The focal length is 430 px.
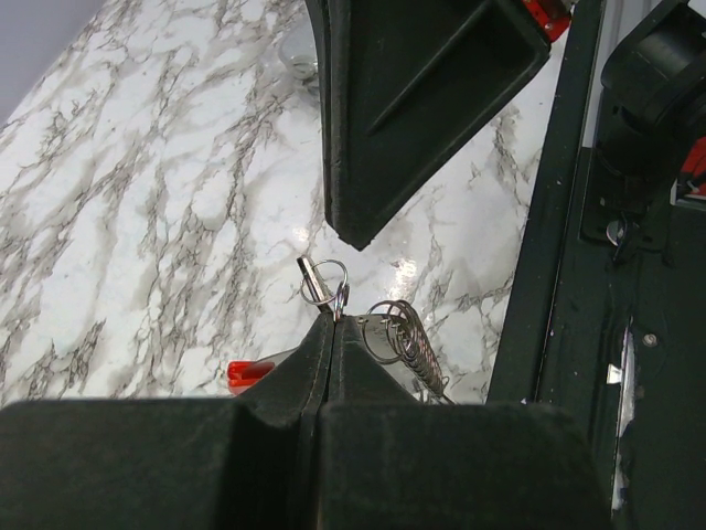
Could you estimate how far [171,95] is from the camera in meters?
0.57

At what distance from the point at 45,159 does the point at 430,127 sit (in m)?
0.61

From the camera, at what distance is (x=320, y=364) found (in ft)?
0.32

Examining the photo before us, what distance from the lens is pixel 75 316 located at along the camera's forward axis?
17.55 inches

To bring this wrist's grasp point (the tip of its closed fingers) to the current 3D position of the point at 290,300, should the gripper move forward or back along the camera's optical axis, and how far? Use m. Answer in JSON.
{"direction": "forward", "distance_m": 0.268}

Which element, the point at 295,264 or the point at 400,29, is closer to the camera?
the point at 400,29

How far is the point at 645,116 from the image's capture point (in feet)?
1.07

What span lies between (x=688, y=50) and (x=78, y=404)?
0.40 m

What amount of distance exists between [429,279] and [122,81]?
1.711ft

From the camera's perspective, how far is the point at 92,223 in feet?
1.63

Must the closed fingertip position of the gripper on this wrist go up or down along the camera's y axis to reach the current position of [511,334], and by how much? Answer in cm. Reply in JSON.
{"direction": "down", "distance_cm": 3.7}

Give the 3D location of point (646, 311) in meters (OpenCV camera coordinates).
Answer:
(0.246, 0.035, 0.361)

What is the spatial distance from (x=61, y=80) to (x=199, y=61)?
0.22 metres

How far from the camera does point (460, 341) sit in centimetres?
37.6

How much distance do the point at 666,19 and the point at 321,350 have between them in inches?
14.25

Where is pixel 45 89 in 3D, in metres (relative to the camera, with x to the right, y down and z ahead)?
(-0.450, -0.261, 0.620)

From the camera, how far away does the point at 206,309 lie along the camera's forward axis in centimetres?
42.7

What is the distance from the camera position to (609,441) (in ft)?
1.07

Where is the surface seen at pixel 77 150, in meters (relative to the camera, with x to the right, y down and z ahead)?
(-0.360, -0.155, 0.554)

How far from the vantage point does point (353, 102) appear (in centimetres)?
12.6

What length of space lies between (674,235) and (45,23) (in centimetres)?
85.5

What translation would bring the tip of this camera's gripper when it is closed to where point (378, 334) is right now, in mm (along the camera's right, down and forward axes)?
(15, 5, 10)

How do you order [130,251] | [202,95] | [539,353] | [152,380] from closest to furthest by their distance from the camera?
[539,353], [152,380], [130,251], [202,95]

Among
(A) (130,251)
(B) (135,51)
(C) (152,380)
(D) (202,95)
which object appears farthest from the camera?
(B) (135,51)

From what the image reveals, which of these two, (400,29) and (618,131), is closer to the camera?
(400,29)

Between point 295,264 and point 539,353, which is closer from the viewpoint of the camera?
point 539,353

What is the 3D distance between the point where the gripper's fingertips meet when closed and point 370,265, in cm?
27.3
